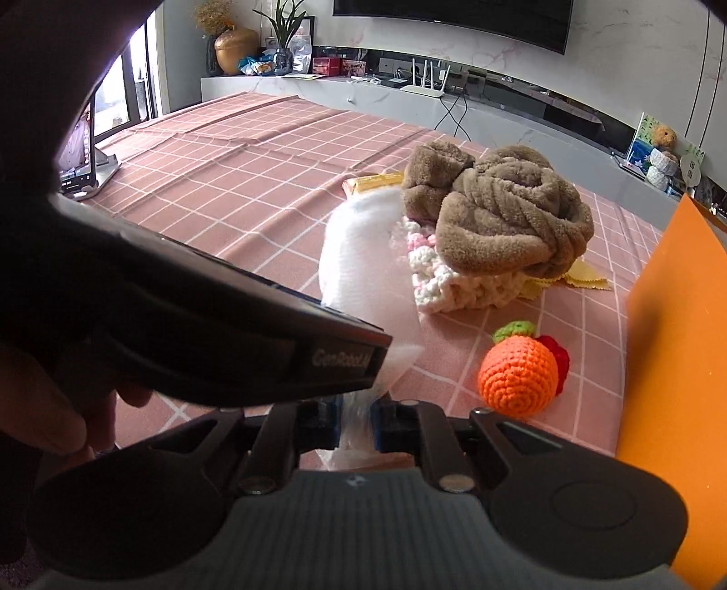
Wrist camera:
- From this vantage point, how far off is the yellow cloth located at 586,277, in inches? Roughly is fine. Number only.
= 10
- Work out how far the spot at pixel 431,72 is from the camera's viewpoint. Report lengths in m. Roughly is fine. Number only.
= 1.37
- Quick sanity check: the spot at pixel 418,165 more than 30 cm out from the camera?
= no
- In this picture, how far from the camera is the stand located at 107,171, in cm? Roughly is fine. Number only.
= 35
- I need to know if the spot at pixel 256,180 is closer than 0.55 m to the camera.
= yes
